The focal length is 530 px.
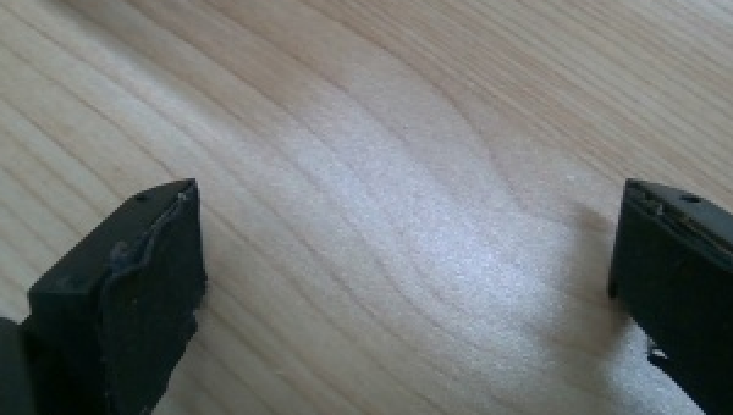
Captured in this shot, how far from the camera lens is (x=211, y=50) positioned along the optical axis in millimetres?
118

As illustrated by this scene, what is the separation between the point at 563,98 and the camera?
0.115m

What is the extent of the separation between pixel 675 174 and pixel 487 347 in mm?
54

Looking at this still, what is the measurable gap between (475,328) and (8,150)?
0.347 feet

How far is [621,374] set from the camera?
103mm

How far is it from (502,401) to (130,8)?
117mm

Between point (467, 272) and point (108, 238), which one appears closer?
point (108, 238)

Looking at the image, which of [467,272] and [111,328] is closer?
[111,328]

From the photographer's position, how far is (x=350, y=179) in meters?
0.112

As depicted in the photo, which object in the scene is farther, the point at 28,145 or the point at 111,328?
the point at 28,145

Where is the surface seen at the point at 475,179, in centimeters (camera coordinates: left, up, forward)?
(-2.3, 0.6, 11.1)

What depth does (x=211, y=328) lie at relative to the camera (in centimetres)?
10.5

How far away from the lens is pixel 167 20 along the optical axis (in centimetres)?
12.0

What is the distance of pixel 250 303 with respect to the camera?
0.106 m

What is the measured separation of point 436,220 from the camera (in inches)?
4.31

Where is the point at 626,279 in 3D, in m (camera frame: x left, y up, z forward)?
(-0.043, -0.012, 0.089)

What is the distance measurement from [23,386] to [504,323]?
8.0cm

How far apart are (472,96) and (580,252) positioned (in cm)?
4.0

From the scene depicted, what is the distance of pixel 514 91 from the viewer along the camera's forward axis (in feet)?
0.380

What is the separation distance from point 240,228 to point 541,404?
6.7 centimetres

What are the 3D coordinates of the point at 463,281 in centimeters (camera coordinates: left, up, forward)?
(-1.9, -1.5, 10.7)
